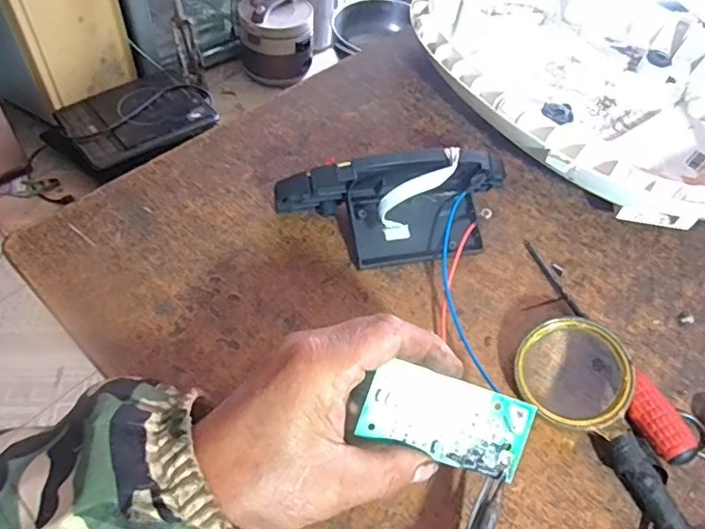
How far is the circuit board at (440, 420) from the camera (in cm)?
29.0
